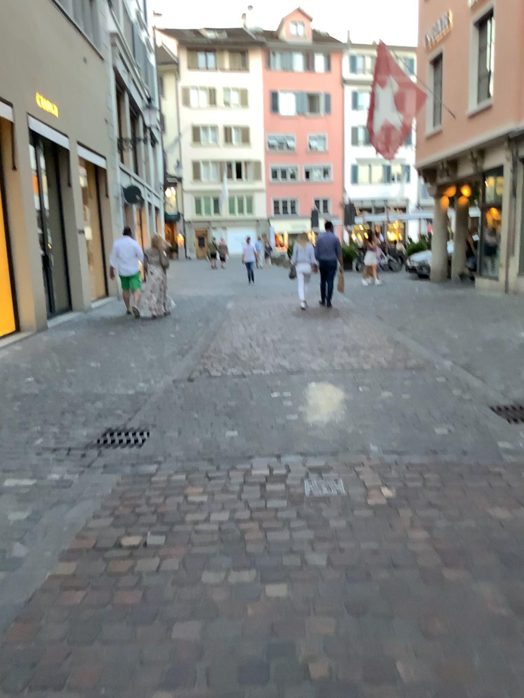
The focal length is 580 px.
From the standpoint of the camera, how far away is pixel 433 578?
88.7 inches

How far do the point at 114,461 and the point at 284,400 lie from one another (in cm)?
158

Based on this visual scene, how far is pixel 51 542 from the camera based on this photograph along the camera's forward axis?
2.71 metres

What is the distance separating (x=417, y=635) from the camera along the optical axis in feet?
6.32

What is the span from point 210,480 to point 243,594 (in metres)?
1.18

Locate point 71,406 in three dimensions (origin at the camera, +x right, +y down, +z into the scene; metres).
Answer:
(-1.62, 0.56, 4.96)

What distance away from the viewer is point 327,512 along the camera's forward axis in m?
2.85

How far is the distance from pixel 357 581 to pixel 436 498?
2.93 feet

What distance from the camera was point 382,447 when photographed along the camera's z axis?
12.3 ft

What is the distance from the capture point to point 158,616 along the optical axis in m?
2.09

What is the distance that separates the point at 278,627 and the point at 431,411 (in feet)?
9.06

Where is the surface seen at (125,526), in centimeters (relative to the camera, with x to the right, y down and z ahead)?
(-66, 90, 281)

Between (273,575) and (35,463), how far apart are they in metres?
2.08

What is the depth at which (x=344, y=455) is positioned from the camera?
365 cm

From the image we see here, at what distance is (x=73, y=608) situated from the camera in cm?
218

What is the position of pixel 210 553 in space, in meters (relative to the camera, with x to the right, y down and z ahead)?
(-0.22, 0.92, 2.50)

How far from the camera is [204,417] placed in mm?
4547
